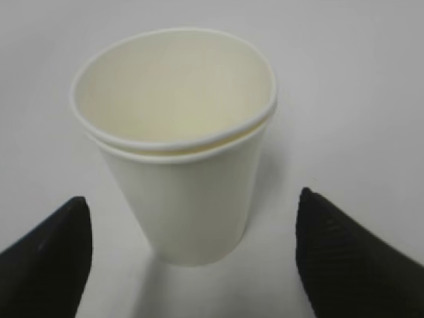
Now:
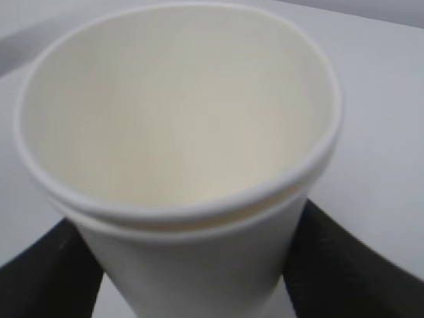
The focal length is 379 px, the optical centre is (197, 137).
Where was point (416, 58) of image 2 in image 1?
[238, 5]
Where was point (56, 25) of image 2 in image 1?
out of view
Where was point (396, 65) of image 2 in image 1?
[223, 14]
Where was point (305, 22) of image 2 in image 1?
out of view
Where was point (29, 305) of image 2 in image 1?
on the gripper
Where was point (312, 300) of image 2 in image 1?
on the gripper
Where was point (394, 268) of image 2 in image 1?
on the gripper
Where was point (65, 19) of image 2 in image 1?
out of view
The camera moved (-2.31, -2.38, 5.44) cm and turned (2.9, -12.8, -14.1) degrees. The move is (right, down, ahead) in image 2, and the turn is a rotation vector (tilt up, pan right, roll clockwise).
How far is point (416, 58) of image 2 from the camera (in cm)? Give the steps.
In image 1: (238, 5)
Lens distortion: small
With the camera's turn undone = (238, 5) rotated by (-2.9, 12.8, 14.1) degrees = (356, 44)
Disparity in x = 356 - 416 = -60 px
Pixels from centre = 356 - 197 = 159 px
Depth = (focal length * move right - pixels from centre * move ahead) / disparity = (379 * (-2.31) - 159 * 5.44) / (-60) = (-875.49 - 864.96) / (-60) = -1740.45 / (-60) = 29.0 cm
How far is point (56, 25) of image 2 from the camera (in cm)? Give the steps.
In image 1: out of view, so can't triangulate
Depth by eye ~ 38.2 cm
